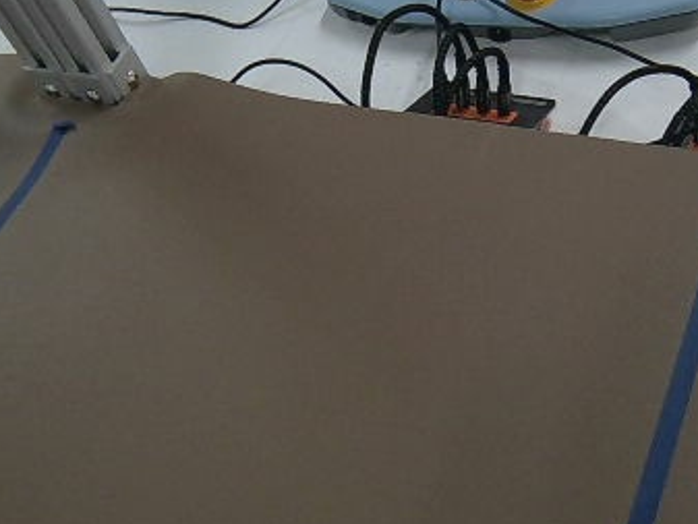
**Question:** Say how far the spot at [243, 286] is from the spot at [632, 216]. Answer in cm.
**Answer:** 20.2

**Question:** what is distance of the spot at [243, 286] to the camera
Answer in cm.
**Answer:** 50.6

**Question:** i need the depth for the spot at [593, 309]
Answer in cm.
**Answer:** 43.6

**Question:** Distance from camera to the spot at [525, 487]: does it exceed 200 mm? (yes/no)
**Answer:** Yes

